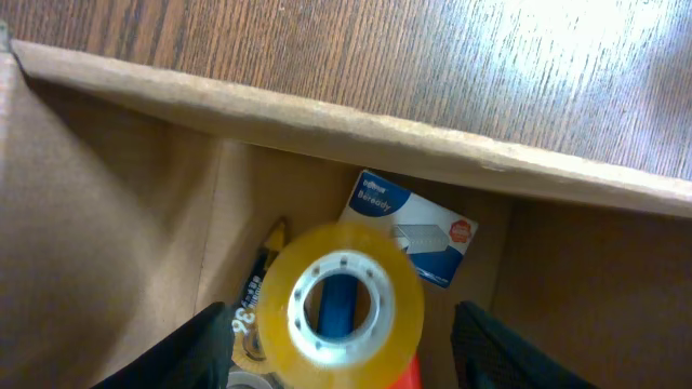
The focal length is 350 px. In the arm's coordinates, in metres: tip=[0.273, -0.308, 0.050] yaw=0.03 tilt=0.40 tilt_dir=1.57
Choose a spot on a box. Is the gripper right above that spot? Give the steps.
Box: at (430, 231)
Where the gripper would land: (342, 272)
Gap right in the picture ≈ 0.034 m
Gap up in the picture ≈ 0.018 m
Picture right, in the arm's axes = (cos(yaw), sin(yaw)) = (cos(0.03), sin(0.03)) = (1.000, 0.030)
Picture up, in the arm's axes = (-sin(yaw), cos(yaw)) = (-0.030, 1.000)
Move = gap right · picture right + gap up · picture up = 0.034 · (1.000, 0.030) + 0.018 · (-0.030, 1.000) = (0.033, 0.019) m
Target = tip + move = (0.273, -0.308) + (0.033, 0.019) = (0.306, -0.289) m
Distance to move = √(0.033² + 0.019²) = 0.038 m
Lined up (within 0.02 m)? 0.038 ≥ 0.02, so no
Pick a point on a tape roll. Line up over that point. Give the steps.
Tape roll: at (357, 361)
Where the gripper would land: (342, 272)
Gap right in the picture ≈ 0.004 m
Gap up in the picture ≈ -0.019 m
Picture right, in the arm's axes = (cos(yaw), sin(yaw)) = (cos(0.03), sin(0.03)) = (1.000, 0.030)
Picture up, in the arm's axes = (-sin(yaw), cos(yaw)) = (-0.030, 1.000)
Move = gap right · picture right + gap up · picture up = 0.004 · (1.000, 0.030) + (-0.019) · (-0.030, 1.000) = (0.005, -0.019) m
Target = tip + move = (0.273, -0.308) + (0.005, -0.019) = (0.278, -0.327) m
Distance to move = √(0.005² + (-0.019)²) = 0.01965 m
Lined up before moving (within 0.02 m)? 0.01965 < 0.02, so yes
